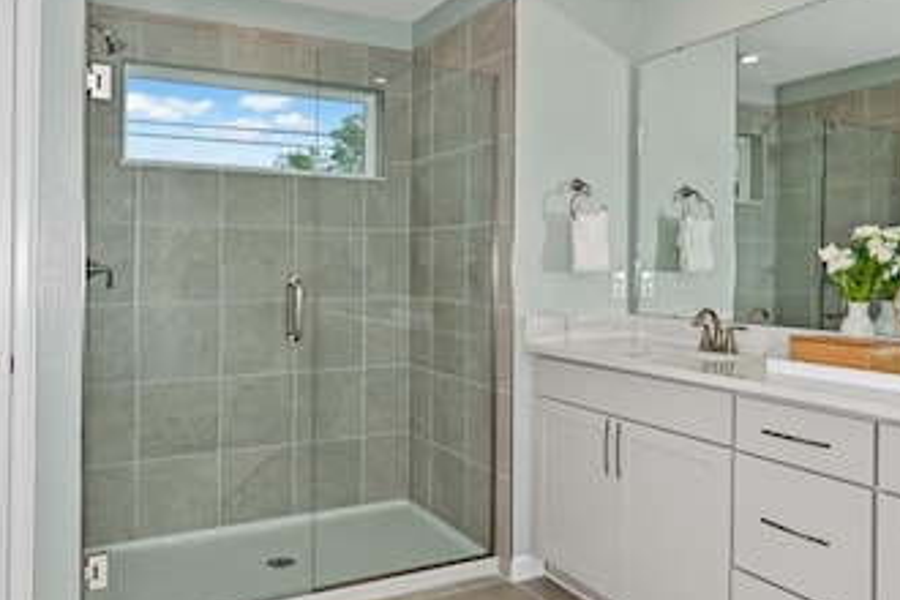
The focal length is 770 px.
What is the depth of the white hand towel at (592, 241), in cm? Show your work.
Opposite edges: (588, 210), (590, 273)
Physical size ≈ 25.0 cm
Size in pixels = √((590 - 588)² + (273 - 210)²) = 63 px
Depth = focal length × physical size / size in pixels = 770 × 25.0 / 63 = 305.6 cm
